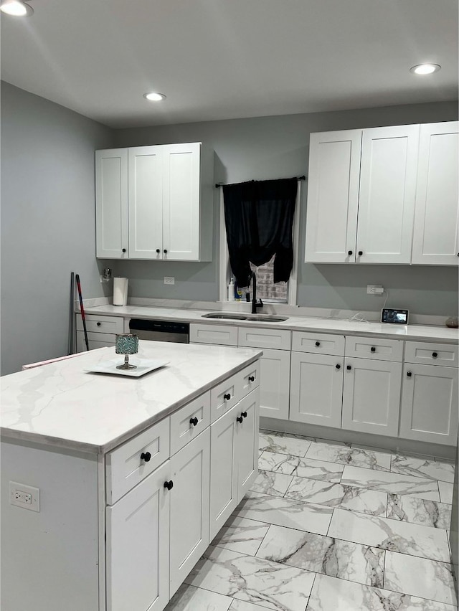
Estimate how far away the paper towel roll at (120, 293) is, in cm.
479.3
